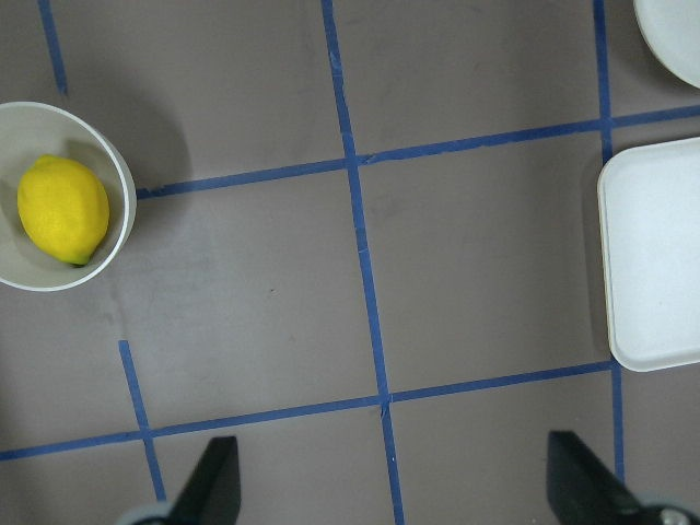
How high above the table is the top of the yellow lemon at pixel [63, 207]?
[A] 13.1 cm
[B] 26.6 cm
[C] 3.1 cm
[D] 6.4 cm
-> [D] 6.4 cm
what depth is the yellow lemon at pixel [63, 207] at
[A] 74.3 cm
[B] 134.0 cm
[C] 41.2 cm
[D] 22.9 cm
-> [C] 41.2 cm
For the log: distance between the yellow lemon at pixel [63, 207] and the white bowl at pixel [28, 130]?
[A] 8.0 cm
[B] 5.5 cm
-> [A] 8.0 cm
